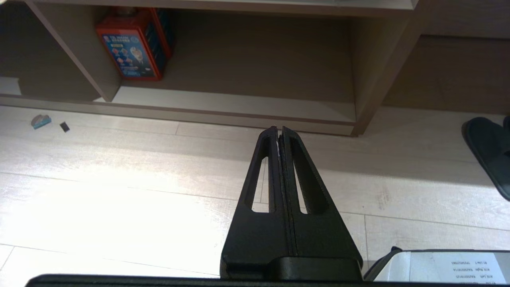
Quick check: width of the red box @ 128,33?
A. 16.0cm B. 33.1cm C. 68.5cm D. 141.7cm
A
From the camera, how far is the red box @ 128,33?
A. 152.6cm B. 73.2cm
B
